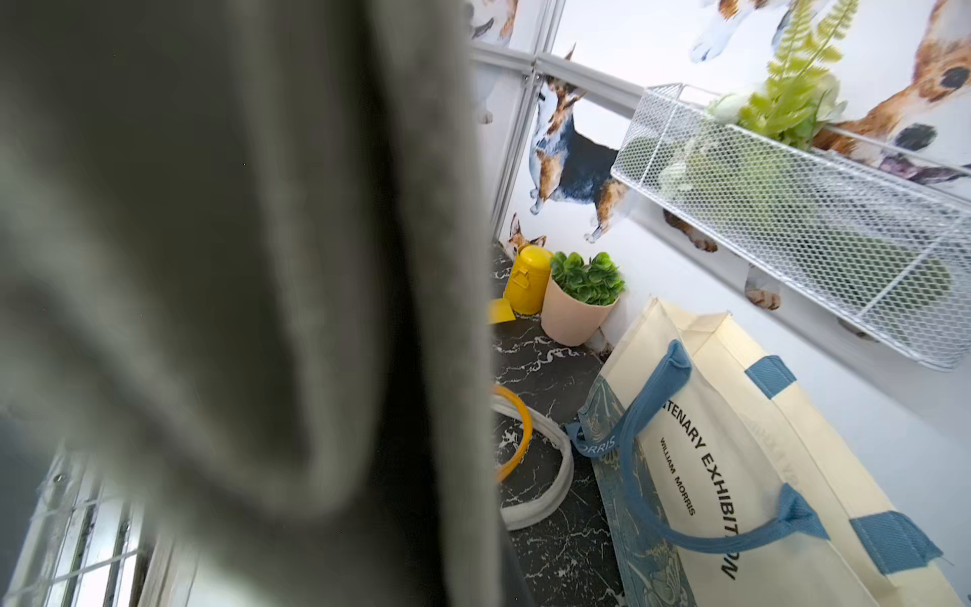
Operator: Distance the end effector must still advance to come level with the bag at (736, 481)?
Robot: 15.2 centimeters
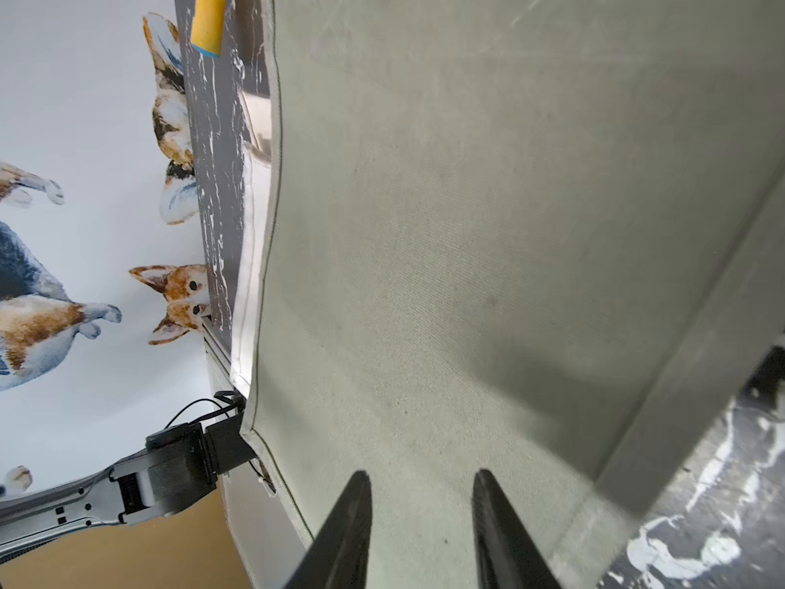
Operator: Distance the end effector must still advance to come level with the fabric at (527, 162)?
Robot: 4.9 centimeters
